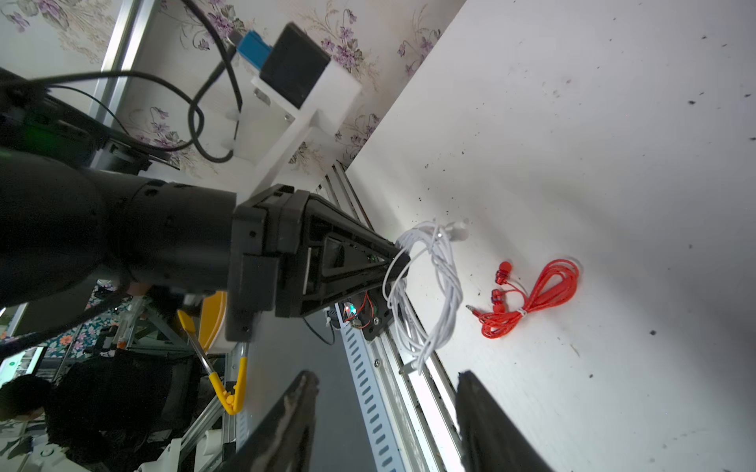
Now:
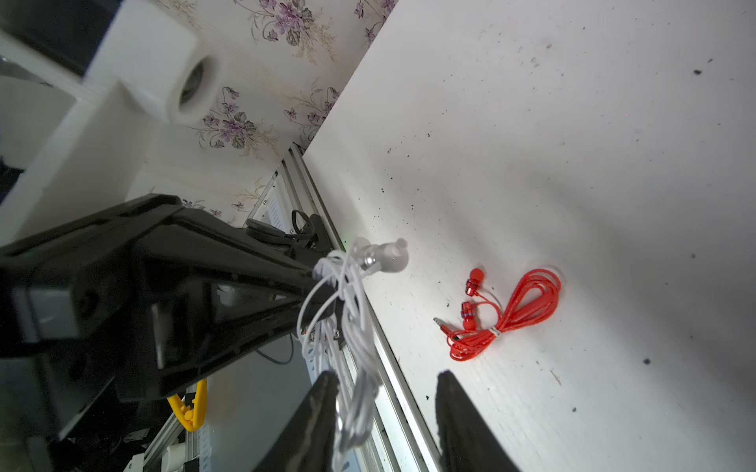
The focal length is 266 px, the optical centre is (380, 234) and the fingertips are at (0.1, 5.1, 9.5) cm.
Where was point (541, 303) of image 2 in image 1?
[562, 287]
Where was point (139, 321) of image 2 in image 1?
[301, 257]
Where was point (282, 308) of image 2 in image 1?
[372, 268]
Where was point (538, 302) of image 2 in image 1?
[559, 287]
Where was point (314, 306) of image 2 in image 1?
[398, 267]
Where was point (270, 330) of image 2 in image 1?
[364, 282]
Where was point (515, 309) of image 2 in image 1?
[539, 293]
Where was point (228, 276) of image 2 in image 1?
[350, 236]
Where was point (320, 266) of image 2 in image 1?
[403, 237]
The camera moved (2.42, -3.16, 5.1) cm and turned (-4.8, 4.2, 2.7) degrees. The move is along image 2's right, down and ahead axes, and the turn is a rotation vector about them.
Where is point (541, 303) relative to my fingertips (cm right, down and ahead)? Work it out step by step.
Same point in image 1: (562, 287)
Lens distortion: small
Without the rotation = (562, 287) rotated by (4.8, -4.2, -2.7) degrees = (534, 255)
Parallax in y = 255 − 303 = -48 px
Pixels from centre = 255 − 234 = 21 px
Depth = (focal length × move down − pixels from centre × move ahead) / parallax = (266 × (-3.16) − 21 × 5.1) / (-48) = (-840.56 − 107.1) / (-48) = -947.66 / (-48) = 19.7 cm
Right of the camera ≈ 11.9 cm
Down from the camera ≈ 4.8 cm
Offset = (right, down, depth) − fingertips = (11.9, 4.8, 19.7) − (0.1, 5.1, 9.5) = (11.8, -0.3, 10.2) cm
Would the fingertips close on that exact spot? no
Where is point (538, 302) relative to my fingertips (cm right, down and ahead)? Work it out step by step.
Same point in image 1: (559, 287)
Lens distortion: small
Without the rotation = (559, 287) rotated by (4.8, -4.2, -2.7) degrees = (532, 255)
Parallax in y = 255 − 302 = -47 px
Pixels from centre = 255 − 234 = 21 px
Depth = (focal length × move down − pixels from centre × move ahead) / parallax = (266 × (-3.16) − 21 × 5.1) / (-47) = (-840.56 − 107.1) / (-47) = -947.66 / (-47) = 20.2 cm
Right of the camera ≈ 12.0 cm
Down from the camera ≈ 4.8 cm
Offset = (right, down, depth) − fingertips = (12.0, 4.8, 20.2) − (0.1, 5.1, 9.5) = (11.9, -0.3, 10.7) cm
Would the fingertips close on that exact spot? no
